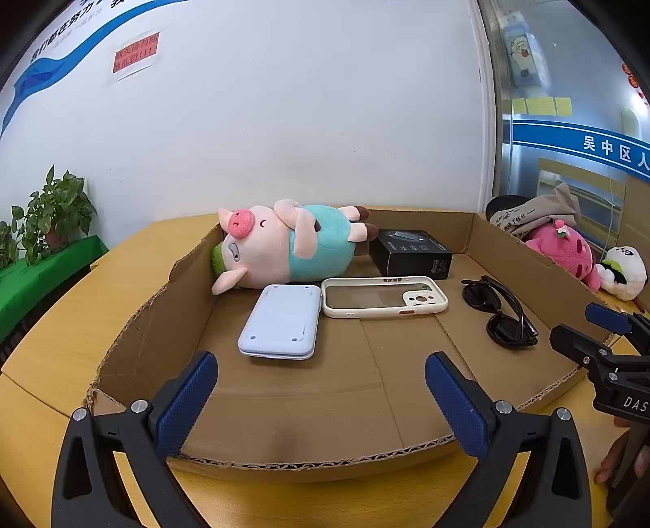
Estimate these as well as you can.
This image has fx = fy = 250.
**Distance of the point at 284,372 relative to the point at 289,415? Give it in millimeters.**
My estimate is 44 millimeters.

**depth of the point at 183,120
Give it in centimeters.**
Depth: 62.9 centimeters.

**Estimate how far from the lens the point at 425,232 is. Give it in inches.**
Maybe 16.0 inches.

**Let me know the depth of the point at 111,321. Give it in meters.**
It's about 0.254 meters away.

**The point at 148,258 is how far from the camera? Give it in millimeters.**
I'd say 454 millimeters.

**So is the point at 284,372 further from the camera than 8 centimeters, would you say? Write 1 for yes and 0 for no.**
1

